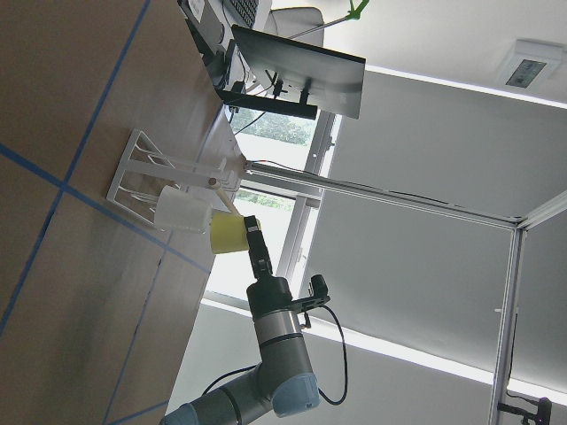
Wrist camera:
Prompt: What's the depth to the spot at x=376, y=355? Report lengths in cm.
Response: 231.9 centimeters.

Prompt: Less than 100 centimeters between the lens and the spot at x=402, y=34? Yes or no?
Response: No.

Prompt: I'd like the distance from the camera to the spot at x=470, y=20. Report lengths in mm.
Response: 2196 millimeters.

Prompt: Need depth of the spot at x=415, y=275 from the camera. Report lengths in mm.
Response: 2454 millimeters.

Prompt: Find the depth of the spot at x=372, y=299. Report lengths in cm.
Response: 244.7 centimeters.

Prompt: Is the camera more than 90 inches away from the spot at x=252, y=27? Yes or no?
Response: No.

